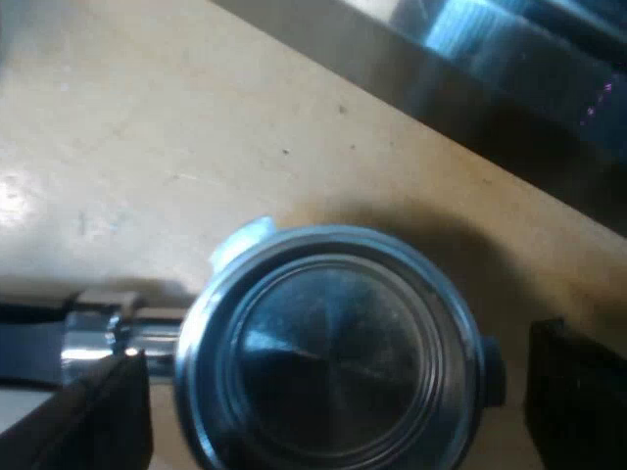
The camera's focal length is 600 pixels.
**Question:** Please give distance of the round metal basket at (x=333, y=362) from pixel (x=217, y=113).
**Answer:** Roughly 7.3 centimeters in a straight line.

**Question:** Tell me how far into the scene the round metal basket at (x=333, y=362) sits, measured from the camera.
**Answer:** About 12.5 centimeters.

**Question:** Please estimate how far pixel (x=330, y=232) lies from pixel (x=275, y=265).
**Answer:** 1.3 centimeters or so.

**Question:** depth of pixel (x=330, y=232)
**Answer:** Roughly 11.7 centimeters.

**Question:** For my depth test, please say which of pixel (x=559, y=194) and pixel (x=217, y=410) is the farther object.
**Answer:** That would be pixel (x=559, y=194).

